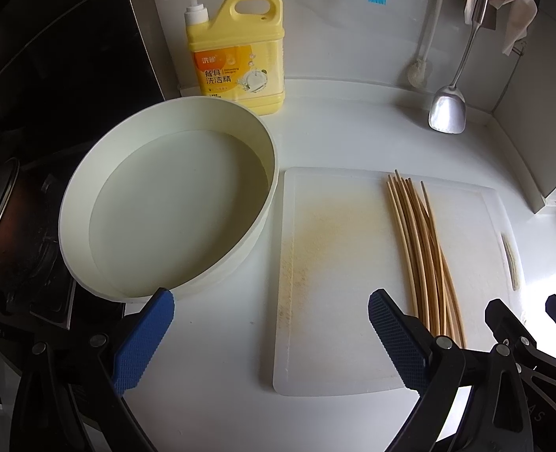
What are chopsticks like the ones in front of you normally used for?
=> They are normally used for picking up and eating food.
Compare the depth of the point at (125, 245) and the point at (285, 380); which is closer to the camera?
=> The point at (285, 380).
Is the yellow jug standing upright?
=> Yes, the yellow jug is standing upright.
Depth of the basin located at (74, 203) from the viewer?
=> 24.5 cm.
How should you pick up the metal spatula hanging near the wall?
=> Grip it by its long handle.
